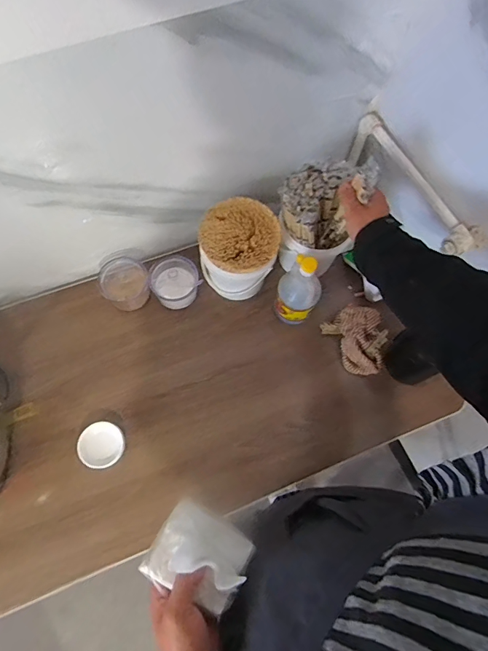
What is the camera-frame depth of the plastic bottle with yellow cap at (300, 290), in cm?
85.0
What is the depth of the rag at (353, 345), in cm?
91.2
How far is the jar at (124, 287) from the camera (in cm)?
92.0
